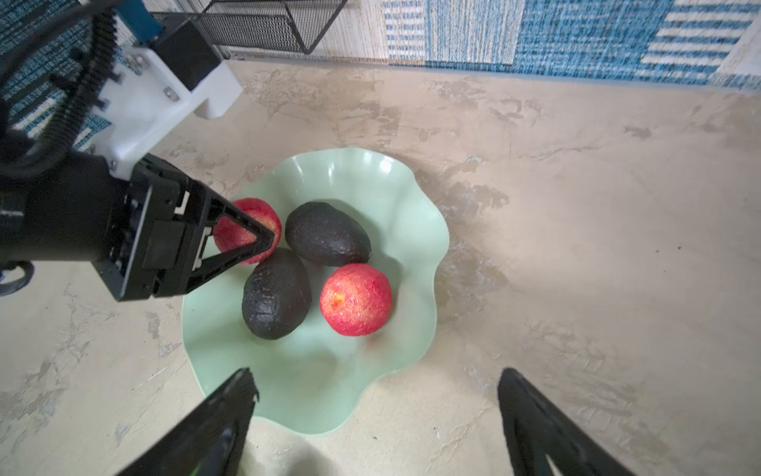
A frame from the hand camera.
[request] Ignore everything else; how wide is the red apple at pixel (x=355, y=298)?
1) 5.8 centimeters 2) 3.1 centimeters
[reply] 1)
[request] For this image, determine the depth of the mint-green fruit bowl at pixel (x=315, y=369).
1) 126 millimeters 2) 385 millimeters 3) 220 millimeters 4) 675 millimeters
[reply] 3)
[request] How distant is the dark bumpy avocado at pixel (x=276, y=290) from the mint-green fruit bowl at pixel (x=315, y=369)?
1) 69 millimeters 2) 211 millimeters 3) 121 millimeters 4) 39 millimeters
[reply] 1)
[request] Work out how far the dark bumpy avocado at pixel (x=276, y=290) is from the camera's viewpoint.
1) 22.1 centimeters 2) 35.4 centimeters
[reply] 1)
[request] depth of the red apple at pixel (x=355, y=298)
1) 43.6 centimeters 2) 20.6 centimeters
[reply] 2)
